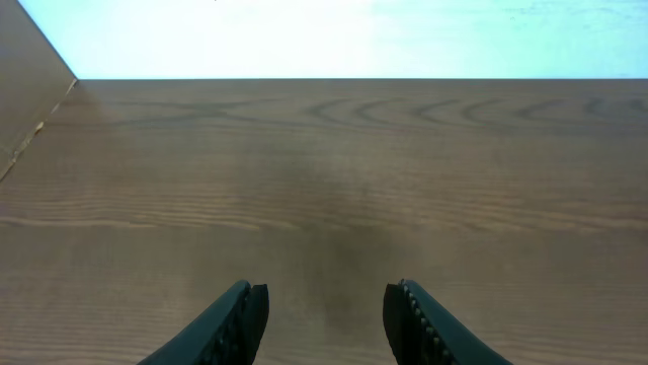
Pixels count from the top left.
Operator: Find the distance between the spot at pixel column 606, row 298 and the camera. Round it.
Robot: 0.42m
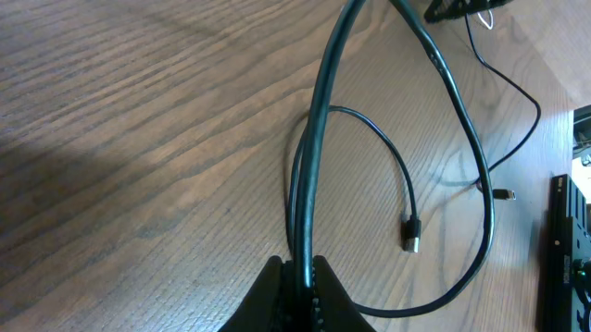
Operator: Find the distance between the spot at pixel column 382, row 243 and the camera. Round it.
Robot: 0.27m
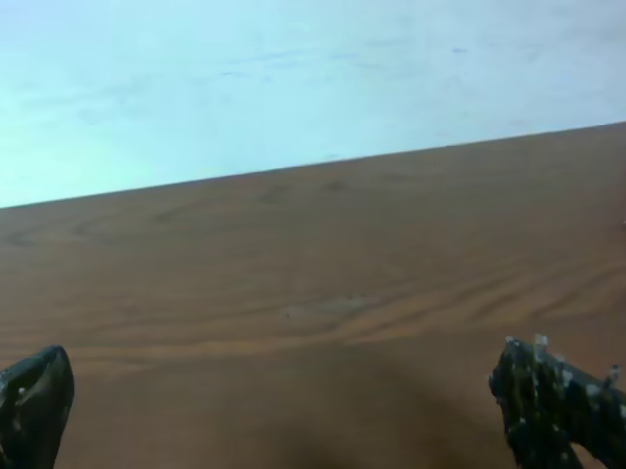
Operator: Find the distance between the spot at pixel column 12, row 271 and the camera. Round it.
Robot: 0.44m
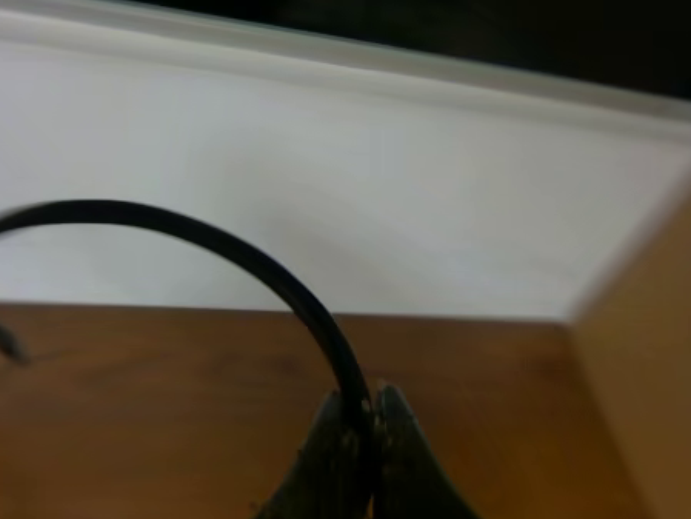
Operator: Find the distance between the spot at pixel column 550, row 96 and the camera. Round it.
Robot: 0.50m
